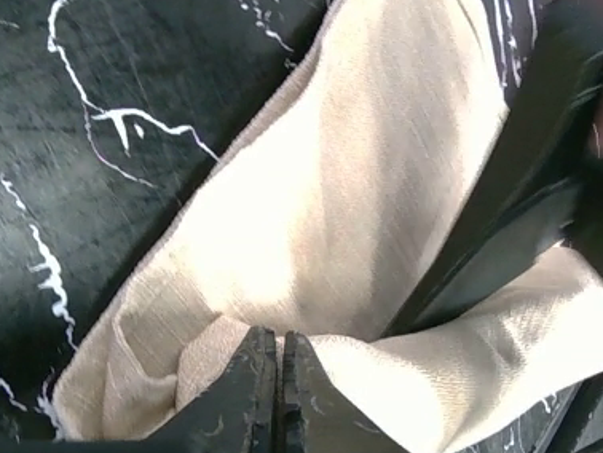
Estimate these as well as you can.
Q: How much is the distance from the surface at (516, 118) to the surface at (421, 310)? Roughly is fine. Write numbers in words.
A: Six centimetres
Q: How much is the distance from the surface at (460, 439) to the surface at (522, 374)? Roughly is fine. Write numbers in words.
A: Four centimetres
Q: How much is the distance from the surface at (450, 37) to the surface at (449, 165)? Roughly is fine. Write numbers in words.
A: Four centimetres
